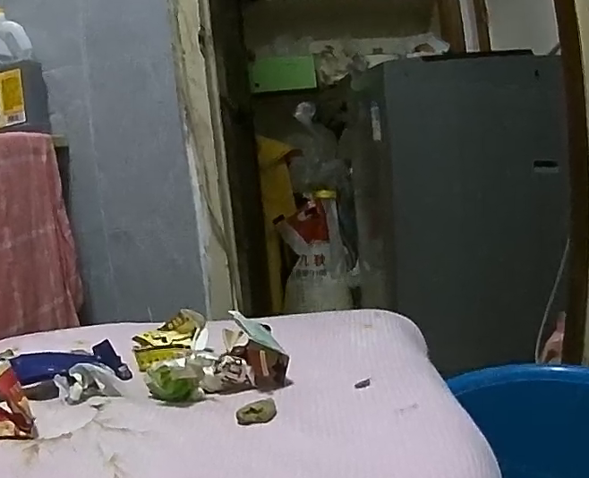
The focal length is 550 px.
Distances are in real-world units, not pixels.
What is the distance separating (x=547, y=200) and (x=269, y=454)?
1205mm

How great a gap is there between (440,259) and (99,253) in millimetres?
778

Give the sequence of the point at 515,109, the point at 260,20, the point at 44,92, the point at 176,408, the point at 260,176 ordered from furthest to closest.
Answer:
the point at 260,20 → the point at 260,176 → the point at 515,109 → the point at 44,92 → the point at 176,408

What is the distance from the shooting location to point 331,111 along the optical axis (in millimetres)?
1786

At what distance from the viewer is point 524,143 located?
1.25m

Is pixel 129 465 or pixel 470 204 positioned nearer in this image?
pixel 129 465

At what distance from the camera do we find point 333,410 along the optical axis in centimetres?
32.0

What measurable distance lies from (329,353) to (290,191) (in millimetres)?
1477

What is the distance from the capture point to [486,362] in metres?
1.33

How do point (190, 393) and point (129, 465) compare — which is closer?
point (129, 465)

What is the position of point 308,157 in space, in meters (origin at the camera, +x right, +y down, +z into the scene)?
(0.050, -0.287, 1.909)

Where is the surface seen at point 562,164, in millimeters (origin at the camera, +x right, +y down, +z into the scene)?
(669, -214, 1263)

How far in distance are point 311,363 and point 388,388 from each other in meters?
0.08

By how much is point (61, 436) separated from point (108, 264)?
638 millimetres

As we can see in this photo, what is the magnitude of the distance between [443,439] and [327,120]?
5.362 ft

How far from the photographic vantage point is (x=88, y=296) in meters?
0.92

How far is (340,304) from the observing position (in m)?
1.87

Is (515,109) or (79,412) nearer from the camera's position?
(79,412)

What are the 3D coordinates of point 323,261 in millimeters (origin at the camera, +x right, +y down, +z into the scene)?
(97, 75, 1842)

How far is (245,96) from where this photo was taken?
178.7 centimetres

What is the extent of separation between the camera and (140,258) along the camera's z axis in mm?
916

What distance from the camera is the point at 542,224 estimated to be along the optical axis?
127.8 cm

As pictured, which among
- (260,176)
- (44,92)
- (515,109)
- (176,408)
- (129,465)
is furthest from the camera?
(260,176)
